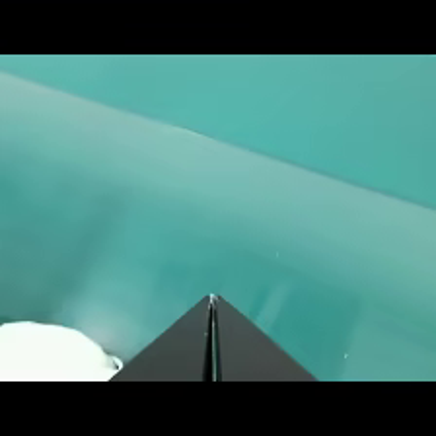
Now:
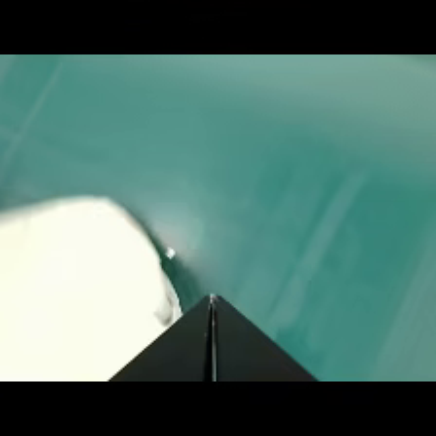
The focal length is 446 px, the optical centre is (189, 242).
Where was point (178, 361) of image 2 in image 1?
on the gripper
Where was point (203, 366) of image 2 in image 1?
on the gripper
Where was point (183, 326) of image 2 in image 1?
on the gripper
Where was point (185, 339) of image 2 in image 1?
on the gripper
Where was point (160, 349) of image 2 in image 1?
on the gripper
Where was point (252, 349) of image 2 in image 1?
on the gripper
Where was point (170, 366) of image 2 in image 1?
on the gripper
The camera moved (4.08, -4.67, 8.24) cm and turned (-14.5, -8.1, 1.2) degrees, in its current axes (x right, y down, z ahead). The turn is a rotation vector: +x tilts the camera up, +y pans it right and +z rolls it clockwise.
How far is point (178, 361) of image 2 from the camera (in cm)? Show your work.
Same point in image 1: it moves with the camera, so can't triangulate
Depth ≈ 11.3 cm
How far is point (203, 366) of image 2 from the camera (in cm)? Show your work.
Same point in image 1: it moves with the camera, so can't triangulate
Depth ≈ 11.2 cm
